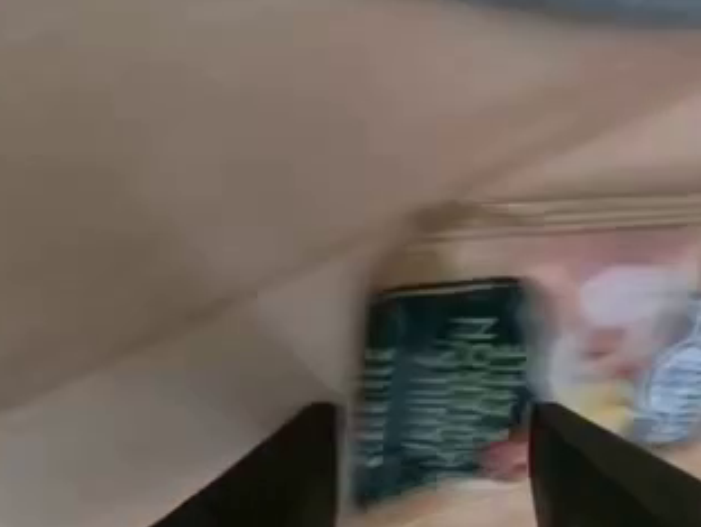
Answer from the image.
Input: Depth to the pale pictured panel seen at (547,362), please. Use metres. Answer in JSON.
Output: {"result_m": 0.116}
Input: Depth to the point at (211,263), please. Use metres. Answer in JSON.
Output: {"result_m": 0.090}
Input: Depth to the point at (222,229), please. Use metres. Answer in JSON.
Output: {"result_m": 0.089}
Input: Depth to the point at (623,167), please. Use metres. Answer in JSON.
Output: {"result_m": 0.111}
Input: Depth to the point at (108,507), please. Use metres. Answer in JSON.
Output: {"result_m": 0.105}
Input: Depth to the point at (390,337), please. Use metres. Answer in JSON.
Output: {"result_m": 0.105}
